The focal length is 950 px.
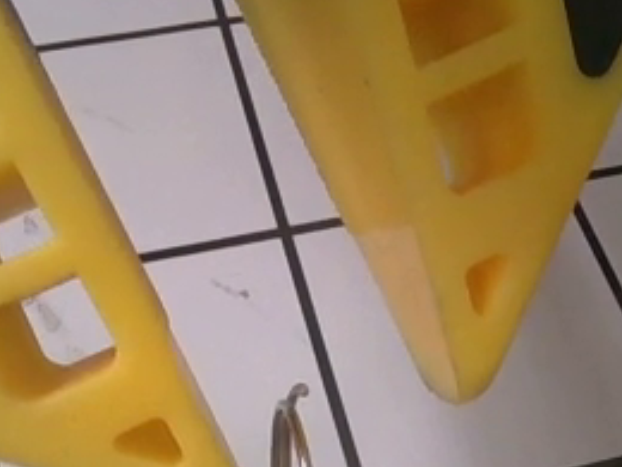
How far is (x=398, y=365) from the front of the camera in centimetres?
28.9

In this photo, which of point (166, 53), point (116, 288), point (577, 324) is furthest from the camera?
point (166, 53)

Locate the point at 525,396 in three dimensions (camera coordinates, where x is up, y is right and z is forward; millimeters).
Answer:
(-49, 65, 286)

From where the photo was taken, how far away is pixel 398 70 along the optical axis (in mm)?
84

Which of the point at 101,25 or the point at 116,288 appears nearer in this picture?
the point at 116,288

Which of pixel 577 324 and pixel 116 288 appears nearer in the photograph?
pixel 116 288

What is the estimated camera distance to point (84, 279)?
0.081 metres

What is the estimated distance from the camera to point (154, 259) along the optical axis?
305 mm

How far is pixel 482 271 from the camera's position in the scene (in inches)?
3.73

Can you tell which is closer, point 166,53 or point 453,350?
point 453,350

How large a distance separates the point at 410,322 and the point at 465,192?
0.020m

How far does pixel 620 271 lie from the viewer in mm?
313

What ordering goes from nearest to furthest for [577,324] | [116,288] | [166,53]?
[116,288]
[577,324]
[166,53]

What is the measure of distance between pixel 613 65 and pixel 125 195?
0.804ft

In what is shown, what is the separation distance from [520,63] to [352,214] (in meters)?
0.031

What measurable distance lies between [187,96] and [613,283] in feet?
0.530

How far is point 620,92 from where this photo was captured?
0.091 metres

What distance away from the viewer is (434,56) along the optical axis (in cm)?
9.7

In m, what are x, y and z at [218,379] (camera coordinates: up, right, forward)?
(-0.044, -0.028, 0.282)

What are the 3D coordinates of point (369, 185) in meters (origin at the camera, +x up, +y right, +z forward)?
(0.005, 0.006, 0.098)

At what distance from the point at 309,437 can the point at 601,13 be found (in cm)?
20.4

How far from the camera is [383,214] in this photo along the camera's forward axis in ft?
0.320
